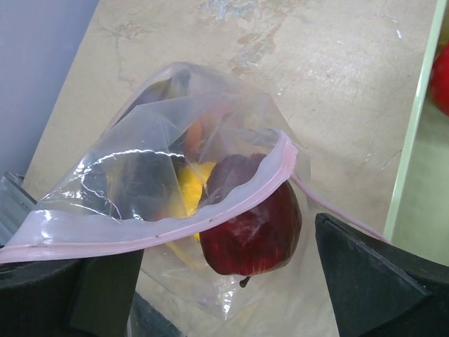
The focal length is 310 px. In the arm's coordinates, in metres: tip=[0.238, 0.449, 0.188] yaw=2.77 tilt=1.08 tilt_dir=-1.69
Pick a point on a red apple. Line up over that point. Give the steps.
Red apple: at (250, 245)
Spot straight below the gripper: (262, 228)
Offset right in the image: about -0.008 m
Offset up in the image: about -0.010 m
Image right, in the arm's axes = (cos(yaw), sin(yaw)) = (cos(2.77), sin(2.77)) = (-0.932, 0.363)
Image up, in the arm's axes = (-sin(yaw), cos(yaw)) = (-0.363, -0.932)
Move = offset right * image right + offset up * image up = -0.008 * (-0.932, 0.363) + (-0.010) * (-0.363, -0.932) = (0.011, 0.006) m
Target = tip + move = (0.238, 0.449) + (0.011, 0.006) = (0.249, 0.455) m
Length of the move = sqrt(0.011^2 + 0.006^2) = 0.013 m
Lined up to begin with (within 0.02 m)? 0.013 < 0.02, so yes
